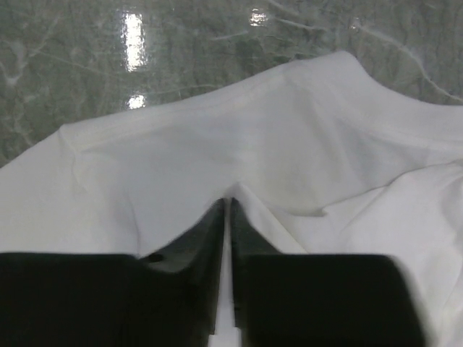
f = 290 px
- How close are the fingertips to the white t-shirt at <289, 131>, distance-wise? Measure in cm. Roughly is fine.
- My estimate: 6 cm.
